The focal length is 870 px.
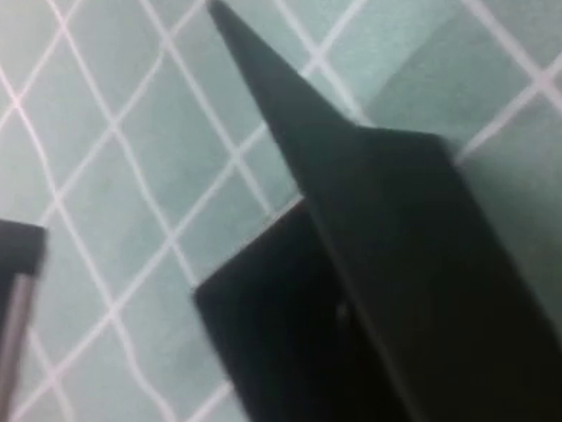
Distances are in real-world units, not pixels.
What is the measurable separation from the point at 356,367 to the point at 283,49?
10.4 cm

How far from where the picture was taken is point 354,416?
20.6 cm

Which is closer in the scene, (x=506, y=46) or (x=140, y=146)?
(x=506, y=46)

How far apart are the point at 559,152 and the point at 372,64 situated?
0.061m

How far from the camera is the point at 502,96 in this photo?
0.213m

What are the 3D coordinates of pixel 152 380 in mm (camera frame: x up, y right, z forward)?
(-58, -44, 301)

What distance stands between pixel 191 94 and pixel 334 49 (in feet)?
0.209

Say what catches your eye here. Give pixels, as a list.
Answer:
- lid (411, 255)

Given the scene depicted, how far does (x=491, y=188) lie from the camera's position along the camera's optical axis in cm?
21.4

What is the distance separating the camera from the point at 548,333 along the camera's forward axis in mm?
191

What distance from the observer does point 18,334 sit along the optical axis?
20.4 cm

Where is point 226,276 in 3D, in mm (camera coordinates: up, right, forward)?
(-17, -14, 224)

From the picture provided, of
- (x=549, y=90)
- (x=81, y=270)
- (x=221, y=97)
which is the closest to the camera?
(x=549, y=90)

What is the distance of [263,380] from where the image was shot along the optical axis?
8.45 inches

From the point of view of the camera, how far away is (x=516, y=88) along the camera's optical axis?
0.210 metres

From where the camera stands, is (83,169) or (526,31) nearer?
(526,31)

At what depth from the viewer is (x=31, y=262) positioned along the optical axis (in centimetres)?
21.0

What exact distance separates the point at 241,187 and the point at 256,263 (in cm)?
6.1
